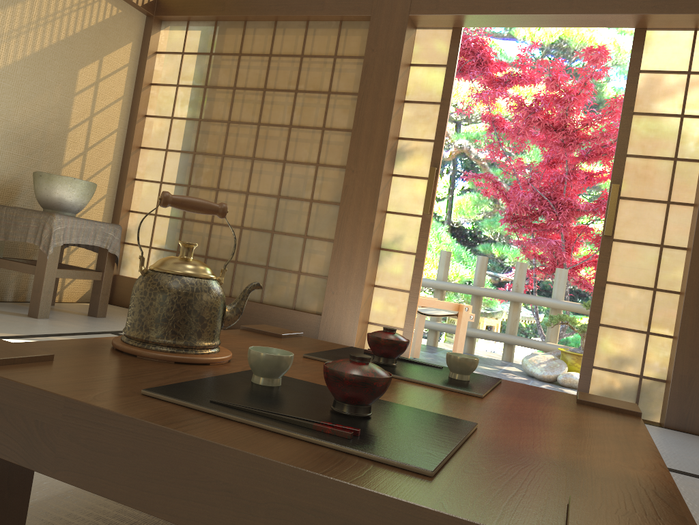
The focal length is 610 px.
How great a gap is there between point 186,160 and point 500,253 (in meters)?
6.37

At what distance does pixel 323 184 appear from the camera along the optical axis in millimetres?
4114

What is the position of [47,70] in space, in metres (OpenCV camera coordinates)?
(-1.96, -1.25, 3.92)

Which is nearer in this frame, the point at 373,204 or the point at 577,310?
the point at 373,204

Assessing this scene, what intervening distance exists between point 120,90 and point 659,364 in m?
4.08

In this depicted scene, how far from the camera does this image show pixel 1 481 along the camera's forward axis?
861mm

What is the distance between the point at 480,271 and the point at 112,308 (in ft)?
12.1

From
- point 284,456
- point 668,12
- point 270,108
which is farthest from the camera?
point 270,108

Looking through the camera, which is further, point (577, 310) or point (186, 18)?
point (577, 310)

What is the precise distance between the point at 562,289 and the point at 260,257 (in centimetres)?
332

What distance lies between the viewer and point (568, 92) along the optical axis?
581 cm

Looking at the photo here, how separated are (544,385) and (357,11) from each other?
10.3ft

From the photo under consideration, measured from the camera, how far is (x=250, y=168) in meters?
4.32

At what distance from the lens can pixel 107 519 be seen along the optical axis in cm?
116

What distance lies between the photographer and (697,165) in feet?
11.2

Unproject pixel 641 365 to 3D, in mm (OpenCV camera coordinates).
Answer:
(1656, 583, 3434)

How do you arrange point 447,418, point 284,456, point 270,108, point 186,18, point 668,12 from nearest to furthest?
point 284,456 → point 447,418 → point 668,12 → point 270,108 → point 186,18

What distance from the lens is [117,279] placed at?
463 cm

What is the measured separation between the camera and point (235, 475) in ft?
2.11

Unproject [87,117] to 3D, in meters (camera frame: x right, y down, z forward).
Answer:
(-1.85, -1.02, 4.28)

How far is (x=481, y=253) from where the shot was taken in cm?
978

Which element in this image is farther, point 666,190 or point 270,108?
point 270,108

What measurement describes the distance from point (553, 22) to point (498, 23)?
333mm
